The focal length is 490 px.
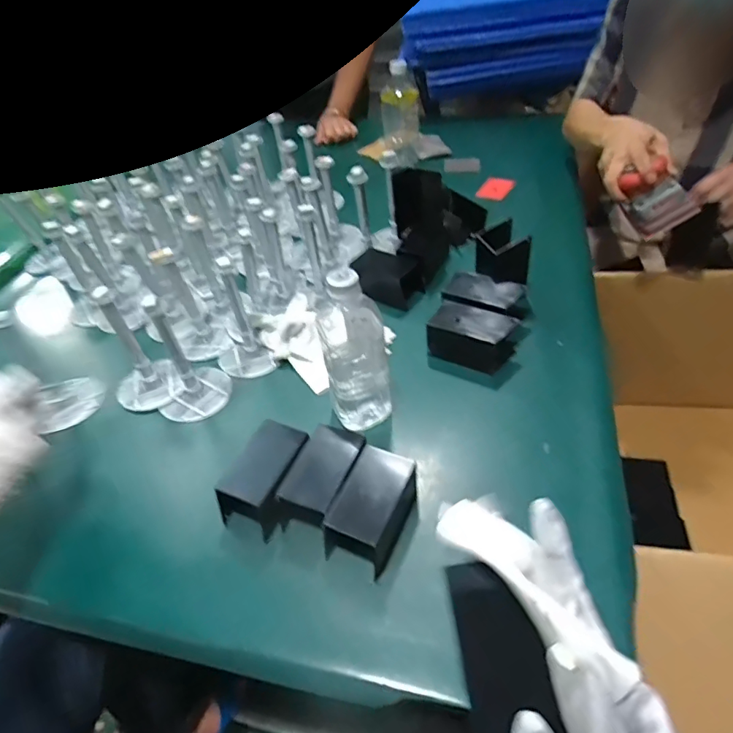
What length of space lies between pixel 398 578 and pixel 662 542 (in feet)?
1.886

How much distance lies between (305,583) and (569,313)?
48.9cm

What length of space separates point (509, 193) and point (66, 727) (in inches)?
41.44

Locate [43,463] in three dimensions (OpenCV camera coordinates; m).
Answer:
(-0.371, 0.111, 0.565)

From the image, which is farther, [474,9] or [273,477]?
[474,9]

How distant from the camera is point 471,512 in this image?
0.288 meters

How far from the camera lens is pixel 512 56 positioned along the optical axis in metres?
1.196

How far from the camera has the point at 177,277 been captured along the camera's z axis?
2.117 feet

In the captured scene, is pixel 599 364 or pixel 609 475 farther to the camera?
pixel 599 364

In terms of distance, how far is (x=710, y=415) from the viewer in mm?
861

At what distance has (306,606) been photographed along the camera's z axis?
456mm

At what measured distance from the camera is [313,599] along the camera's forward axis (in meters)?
0.458

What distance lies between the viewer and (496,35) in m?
1.152

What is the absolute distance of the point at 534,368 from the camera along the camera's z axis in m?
0.629

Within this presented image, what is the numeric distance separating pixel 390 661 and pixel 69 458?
0.423m

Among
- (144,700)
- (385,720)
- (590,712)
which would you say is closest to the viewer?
(590,712)

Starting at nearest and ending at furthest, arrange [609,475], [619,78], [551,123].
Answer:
[609,475]
[619,78]
[551,123]

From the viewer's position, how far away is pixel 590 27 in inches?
42.18

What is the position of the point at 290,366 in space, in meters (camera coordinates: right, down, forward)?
(-0.103, 0.000, 0.668)

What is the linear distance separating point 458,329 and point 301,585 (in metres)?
0.343

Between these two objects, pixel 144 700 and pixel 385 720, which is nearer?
pixel 385 720

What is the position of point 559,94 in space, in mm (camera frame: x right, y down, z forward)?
(493, -694, 1255)

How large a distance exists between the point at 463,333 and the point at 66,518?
0.492m
